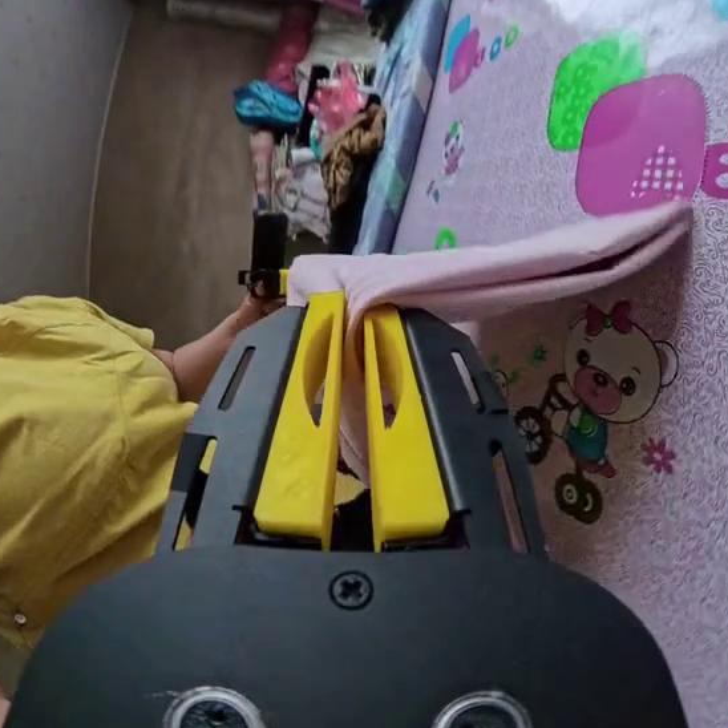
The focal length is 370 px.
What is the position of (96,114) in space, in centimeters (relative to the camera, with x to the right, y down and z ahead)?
(-235.8, -207.7, 224.8)

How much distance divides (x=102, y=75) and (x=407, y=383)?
3860 mm

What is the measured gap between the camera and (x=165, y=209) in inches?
108.86

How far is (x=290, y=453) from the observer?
0.244 feet

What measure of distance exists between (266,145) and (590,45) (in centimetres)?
263.4

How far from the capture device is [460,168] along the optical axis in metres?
0.56

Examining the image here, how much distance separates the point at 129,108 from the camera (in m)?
2.34

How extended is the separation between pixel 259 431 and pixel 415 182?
2.832 feet

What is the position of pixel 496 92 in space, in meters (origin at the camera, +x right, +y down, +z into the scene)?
(0.206, -0.395, 0.442)

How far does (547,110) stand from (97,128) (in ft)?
12.18

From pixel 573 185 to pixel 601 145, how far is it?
4.9 cm

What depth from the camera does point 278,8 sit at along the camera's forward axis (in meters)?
1.94

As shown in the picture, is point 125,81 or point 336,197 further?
point 125,81

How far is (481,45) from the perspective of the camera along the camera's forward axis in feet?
1.59

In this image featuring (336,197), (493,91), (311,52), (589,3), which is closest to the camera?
(589,3)

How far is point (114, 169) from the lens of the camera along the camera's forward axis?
2.55 metres

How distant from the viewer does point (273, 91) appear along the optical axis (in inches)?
82.02

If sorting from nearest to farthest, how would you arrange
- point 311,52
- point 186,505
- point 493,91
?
point 186,505 < point 493,91 < point 311,52

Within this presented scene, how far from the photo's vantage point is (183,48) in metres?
2.18

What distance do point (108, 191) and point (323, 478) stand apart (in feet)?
12.28

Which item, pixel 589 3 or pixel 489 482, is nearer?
pixel 489 482

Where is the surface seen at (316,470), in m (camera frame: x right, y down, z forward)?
(-0.009, 0.021, 0.072)

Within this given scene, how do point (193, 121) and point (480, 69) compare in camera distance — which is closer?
point (480, 69)
